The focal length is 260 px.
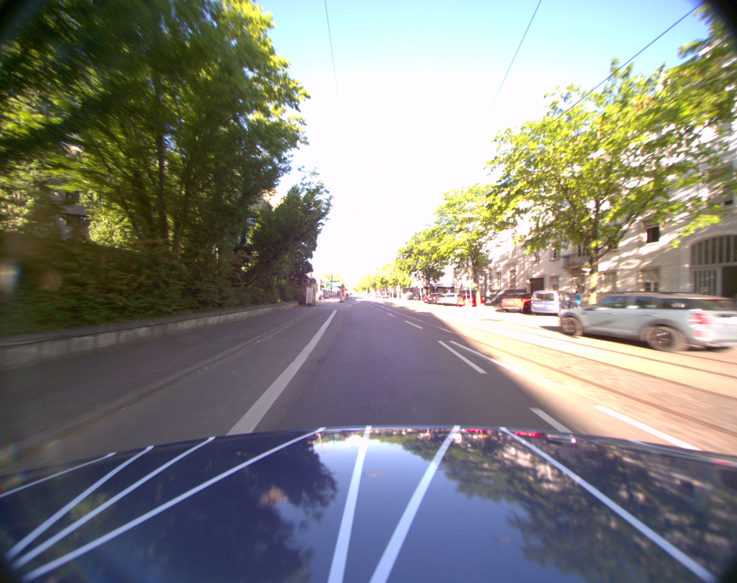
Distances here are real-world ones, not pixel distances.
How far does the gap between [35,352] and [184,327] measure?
399 cm

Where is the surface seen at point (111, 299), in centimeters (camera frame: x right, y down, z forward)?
(-693, 23, 706)

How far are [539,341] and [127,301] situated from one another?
1347 centimetres

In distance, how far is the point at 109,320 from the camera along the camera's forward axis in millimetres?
7050

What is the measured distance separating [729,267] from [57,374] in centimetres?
2557

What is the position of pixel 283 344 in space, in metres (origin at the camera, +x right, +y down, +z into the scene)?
(-2.80, 1.73, 8.51)

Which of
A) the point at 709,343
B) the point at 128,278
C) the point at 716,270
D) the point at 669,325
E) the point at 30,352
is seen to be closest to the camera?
the point at 30,352

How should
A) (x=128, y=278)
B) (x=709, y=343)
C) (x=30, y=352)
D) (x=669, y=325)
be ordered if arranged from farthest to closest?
(x=128, y=278)
(x=669, y=325)
(x=709, y=343)
(x=30, y=352)

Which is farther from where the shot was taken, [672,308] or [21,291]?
[672,308]

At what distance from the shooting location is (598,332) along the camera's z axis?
338 inches

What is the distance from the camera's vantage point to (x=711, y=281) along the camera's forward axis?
1375 cm

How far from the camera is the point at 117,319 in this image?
760 cm

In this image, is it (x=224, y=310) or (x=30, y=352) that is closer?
(x=30, y=352)

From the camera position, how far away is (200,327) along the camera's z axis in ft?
32.3

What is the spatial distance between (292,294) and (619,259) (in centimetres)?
2582

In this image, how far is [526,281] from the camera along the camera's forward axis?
27709 mm

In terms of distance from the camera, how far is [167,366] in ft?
18.8

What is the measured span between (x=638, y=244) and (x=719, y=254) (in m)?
3.40

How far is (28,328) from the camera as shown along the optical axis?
544 centimetres

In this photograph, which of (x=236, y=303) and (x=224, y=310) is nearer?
(x=224, y=310)

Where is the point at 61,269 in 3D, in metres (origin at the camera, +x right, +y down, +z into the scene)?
(-7.12, -0.49, 6.08)

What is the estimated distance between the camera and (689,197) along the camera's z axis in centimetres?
1458

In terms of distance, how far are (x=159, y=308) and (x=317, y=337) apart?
17.0ft
